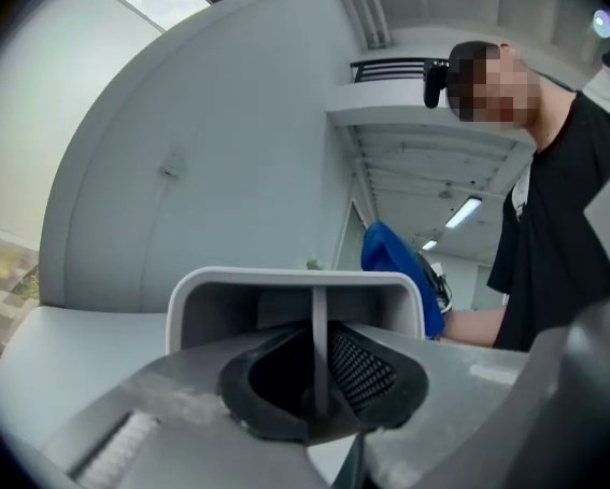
From the camera, how far is pixel (336, 214) in centimeters?
Answer:
About 181 centimetres.
From the camera, how far is pixel (399, 110) in centimeters?
Answer:
About 94 centimetres.
From the camera, how far is pixel (454, 259) in centimeters?
Answer:
About 336 centimetres.
